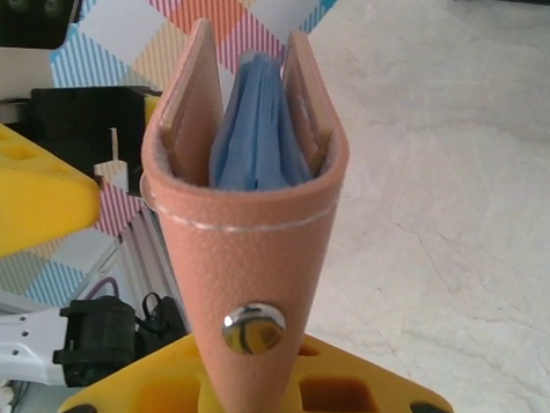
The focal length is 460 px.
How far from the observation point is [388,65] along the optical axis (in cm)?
53.0

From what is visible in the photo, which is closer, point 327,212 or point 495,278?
point 327,212

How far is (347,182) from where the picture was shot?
49.5 centimetres

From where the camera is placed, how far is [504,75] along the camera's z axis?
1.400 ft

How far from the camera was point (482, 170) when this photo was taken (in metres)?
0.402

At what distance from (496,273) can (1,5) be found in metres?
0.361

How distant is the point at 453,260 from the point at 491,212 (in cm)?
5.0

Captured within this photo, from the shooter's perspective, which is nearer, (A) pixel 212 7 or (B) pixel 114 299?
(B) pixel 114 299

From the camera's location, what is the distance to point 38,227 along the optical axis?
0.451ft

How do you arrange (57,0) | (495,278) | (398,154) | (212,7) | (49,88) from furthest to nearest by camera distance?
(212,7) > (398,154) > (495,278) > (49,88) > (57,0)

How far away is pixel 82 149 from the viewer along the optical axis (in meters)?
0.233

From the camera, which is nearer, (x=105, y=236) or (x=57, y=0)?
(x=57, y=0)

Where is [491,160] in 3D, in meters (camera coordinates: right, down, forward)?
(0.185, -0.040, 0.400)

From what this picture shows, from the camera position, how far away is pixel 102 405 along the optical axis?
0.064 m

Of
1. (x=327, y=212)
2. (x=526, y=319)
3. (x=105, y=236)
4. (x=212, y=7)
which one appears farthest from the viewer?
(x=105, y=236)

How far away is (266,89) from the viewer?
8.3 cm

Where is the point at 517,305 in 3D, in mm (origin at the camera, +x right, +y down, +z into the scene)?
(174, 71, 342)

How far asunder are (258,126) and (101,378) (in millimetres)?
437

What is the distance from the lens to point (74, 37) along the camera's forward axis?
0.580 m

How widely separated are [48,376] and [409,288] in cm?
34.1

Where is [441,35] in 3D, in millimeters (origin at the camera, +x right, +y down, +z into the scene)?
(180, -186, 496)

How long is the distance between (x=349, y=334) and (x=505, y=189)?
0.181 metres

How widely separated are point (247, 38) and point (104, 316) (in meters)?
0.459
